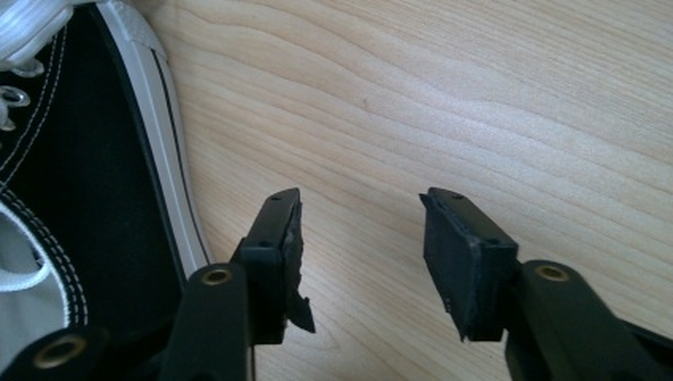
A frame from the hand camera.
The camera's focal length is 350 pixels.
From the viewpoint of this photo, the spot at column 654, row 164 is 5 in away.
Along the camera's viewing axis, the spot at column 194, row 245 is 6 in out.
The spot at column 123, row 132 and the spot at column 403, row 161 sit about 5 in from each other.
